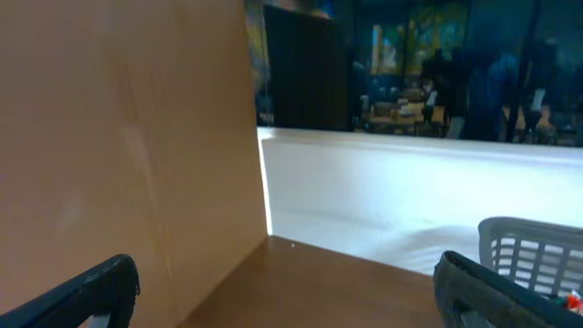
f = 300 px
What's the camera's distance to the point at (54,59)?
About 44.4 centimetres.
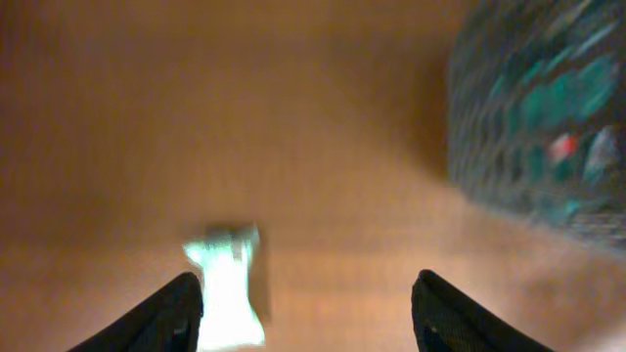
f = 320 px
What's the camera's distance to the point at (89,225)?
About 37.6 centimetres.
